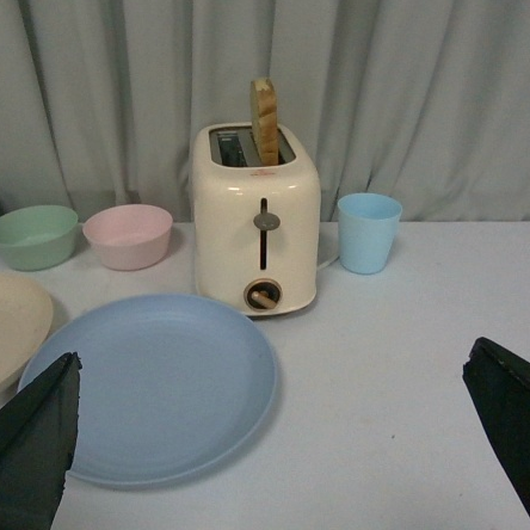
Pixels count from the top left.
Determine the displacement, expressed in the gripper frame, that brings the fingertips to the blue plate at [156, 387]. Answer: 6.3 centimetres left, 25.5 centimetres down, 23.5 centimetres forward
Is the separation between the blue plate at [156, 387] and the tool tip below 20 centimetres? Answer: no
